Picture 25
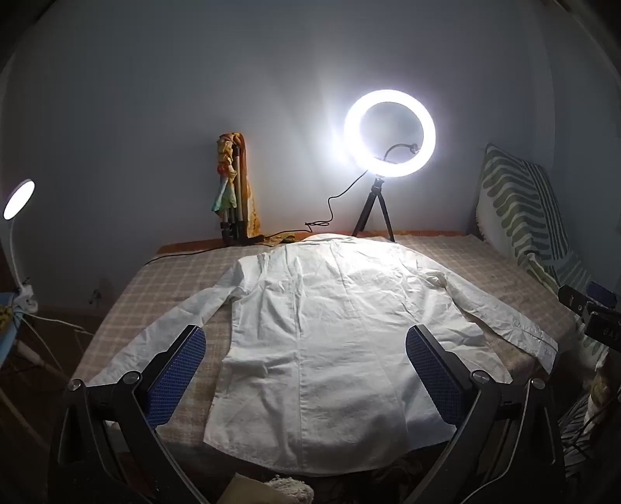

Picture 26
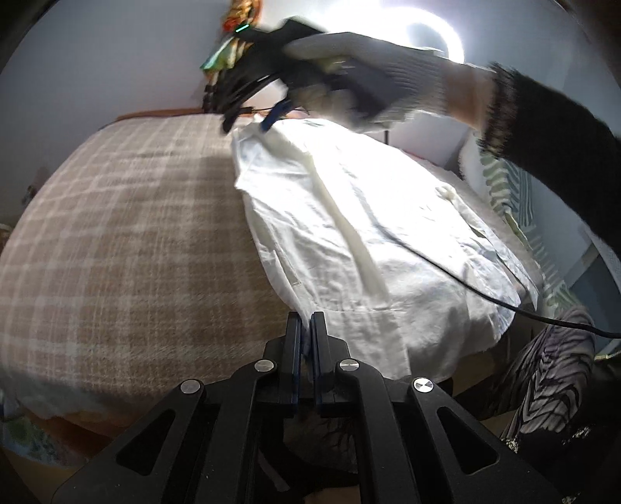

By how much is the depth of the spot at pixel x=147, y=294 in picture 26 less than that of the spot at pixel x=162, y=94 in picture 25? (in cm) 38.0
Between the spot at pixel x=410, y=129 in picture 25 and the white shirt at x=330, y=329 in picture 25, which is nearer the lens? white shirt at x=330, y=329 in picture 25
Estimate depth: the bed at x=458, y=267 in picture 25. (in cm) 61.2
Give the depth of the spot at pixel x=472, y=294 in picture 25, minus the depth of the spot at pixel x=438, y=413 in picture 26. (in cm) 43.8
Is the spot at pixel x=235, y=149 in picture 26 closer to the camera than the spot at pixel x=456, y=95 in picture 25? yep
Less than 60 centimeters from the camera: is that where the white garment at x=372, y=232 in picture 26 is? yep
